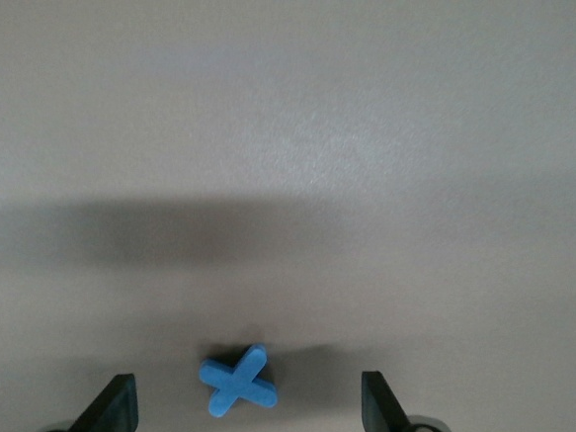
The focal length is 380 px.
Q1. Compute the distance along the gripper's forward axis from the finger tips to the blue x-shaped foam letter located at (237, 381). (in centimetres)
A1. 0.9

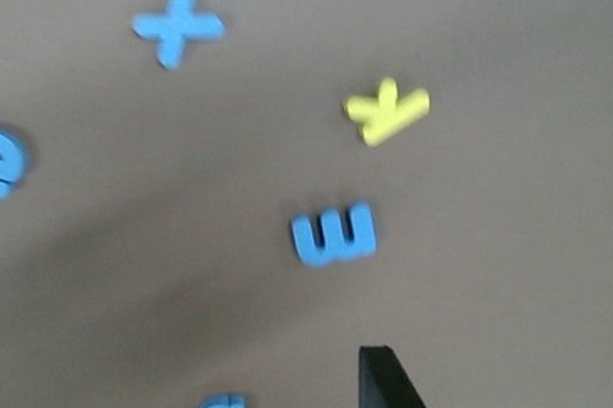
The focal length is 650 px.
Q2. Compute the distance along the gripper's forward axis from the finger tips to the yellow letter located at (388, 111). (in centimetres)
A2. 13.0

